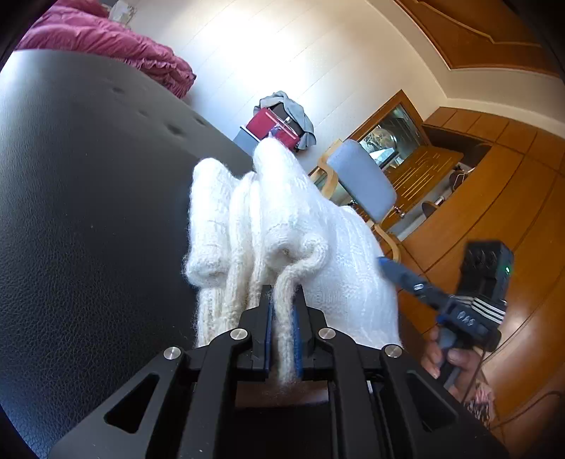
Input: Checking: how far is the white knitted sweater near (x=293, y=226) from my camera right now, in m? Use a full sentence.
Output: Looking through the camera, the white knitted sweater near (x=293, y=226) is about 0.14m away.
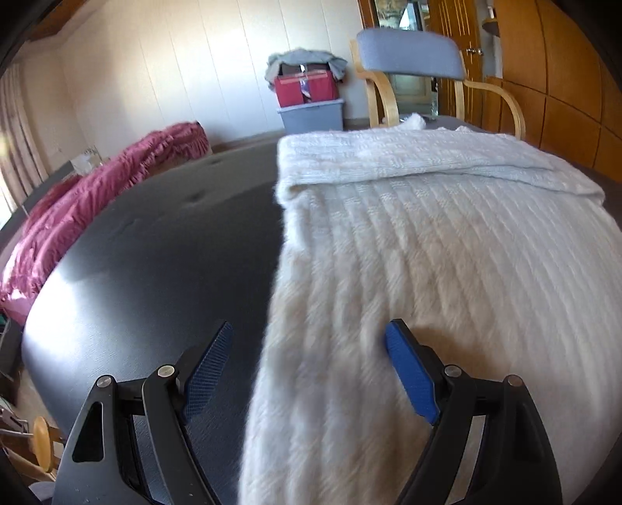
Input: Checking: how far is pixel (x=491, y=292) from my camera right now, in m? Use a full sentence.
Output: Looking through the camera, pixel (x=491, y=292) is about 0.11m away.
